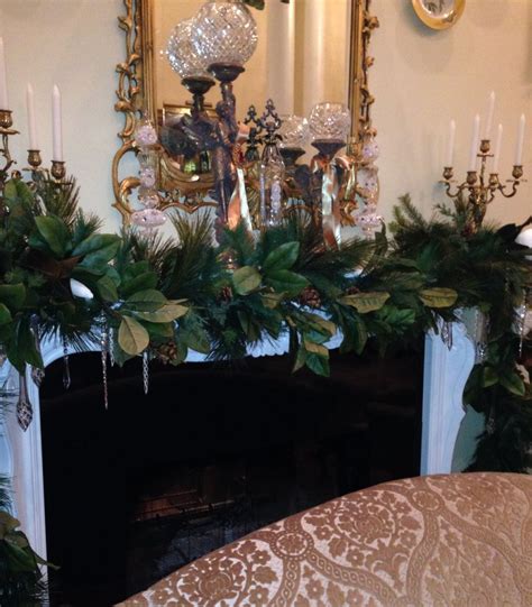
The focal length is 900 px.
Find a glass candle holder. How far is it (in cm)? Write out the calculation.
Pixel: (330, 122)
Opposite edges: (309, 119), (350, 125)
Size in the image = √((350 − 309)² + (125 − 119)²) = 41 px
Real size ≈ 10.9 cm
Depth = focal length × real size ÷ size in the image = 900 × 10.9 ÷ 41 = 239.3 cm
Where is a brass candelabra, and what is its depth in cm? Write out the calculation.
Pixel: (480, 186)
Opposite edges: (455, 203), (522, 165)
Size in the image = √((522 − 455)² + (203 − 165)²) = 77 px
Real size ≈ 23.4 cm
Depth = focal length × real size ÷ size in the image = 900 × 23.4 ÷ 77 = 273.5 cm
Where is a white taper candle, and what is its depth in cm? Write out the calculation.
Pixel: (56, 125)
Opposite edges: (55, 84), (58, 161)
Size in the image = √((58 − 55)² + (161 − 84)²) = 77 px
Real size ≈ 18.0 cm
Depth = focal length × real size ÷ size in the image = 900 × 18.0 ÷ 77 = 210.4 cm
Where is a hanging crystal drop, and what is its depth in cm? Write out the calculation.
Pixel: (104, 360)
Opposite edges: (104, 320), (106, 410)
Size in the image = √((106 − 104)² + (410 − 320)²) = 90 px
Real size ≈ 19.2 cm
Depth = focal length × real size ÷ size in the image = 900 × 19.2 ÷ 90 = 192.0 cm
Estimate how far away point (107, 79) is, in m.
2.340
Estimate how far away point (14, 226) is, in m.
1.772
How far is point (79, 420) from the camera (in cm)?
229.1
